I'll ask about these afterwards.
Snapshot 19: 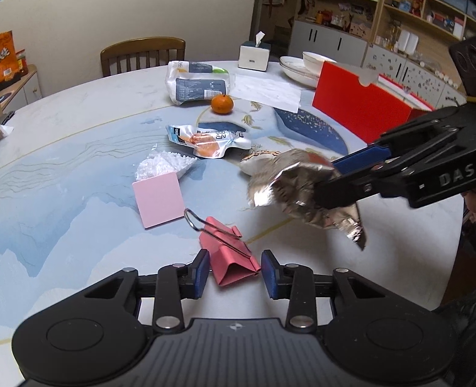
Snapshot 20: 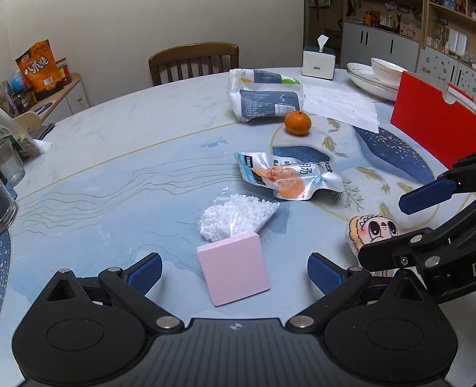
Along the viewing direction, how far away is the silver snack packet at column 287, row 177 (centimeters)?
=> 22.0 centimeters
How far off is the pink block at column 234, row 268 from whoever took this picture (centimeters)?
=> 14.5 centimeters
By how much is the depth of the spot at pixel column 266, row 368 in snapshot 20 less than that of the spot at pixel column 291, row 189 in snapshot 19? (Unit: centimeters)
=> 10.4 centimeters
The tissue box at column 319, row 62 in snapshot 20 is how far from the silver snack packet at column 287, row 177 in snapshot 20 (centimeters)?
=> 46.1 centimeters
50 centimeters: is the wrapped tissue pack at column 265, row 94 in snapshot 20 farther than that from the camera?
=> nope
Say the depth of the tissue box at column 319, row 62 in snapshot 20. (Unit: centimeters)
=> 50.2 centimeters
